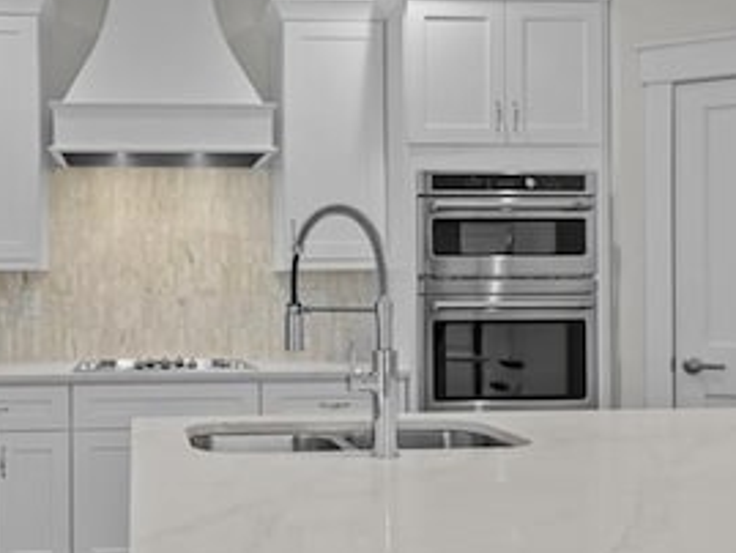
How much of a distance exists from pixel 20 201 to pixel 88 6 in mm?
1030

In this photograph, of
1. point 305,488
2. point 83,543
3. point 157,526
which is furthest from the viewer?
point 83,543

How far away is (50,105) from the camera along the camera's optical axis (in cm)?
399

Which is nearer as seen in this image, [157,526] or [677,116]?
[157,526]

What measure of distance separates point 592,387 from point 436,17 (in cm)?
162

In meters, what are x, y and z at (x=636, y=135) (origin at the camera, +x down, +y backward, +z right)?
(-0.55, -4.21, 1.03)

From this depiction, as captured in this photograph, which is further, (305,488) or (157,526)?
(305,488)

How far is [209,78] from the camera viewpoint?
4167mm

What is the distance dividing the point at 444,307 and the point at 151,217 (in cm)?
138

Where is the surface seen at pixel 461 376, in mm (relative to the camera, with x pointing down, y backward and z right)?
(407, -4155, 361)

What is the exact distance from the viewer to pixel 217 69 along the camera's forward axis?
419cm

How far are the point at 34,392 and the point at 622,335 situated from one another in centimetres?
234

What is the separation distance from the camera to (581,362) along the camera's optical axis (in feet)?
13.9

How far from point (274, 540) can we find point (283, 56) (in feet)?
11.2

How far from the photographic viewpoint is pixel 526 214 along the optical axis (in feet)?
13.8

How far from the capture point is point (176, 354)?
449 cm

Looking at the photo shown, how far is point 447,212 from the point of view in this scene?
415cm

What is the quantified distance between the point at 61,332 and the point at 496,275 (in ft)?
6.24

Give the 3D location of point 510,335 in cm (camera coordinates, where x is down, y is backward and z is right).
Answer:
(24, -418, 56)

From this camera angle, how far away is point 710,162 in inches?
163

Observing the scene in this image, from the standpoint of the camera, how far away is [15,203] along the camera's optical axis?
396 cm

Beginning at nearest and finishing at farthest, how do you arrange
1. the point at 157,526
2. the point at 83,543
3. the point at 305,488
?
the point at 157,526 < the point at 305,488 < the point at 83,543

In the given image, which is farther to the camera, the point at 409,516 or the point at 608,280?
the point at 608,280
